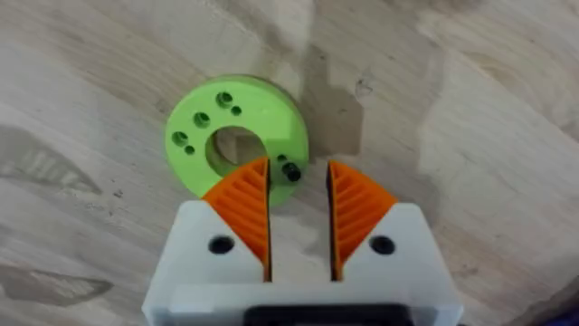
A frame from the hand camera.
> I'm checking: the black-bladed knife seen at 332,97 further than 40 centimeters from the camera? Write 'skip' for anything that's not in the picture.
skip
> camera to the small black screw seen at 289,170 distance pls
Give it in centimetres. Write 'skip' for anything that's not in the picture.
19.9 centimeters.
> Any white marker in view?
No.
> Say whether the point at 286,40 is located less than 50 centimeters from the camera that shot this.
Yes.
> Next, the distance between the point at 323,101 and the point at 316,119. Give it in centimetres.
1.2 centimeters.
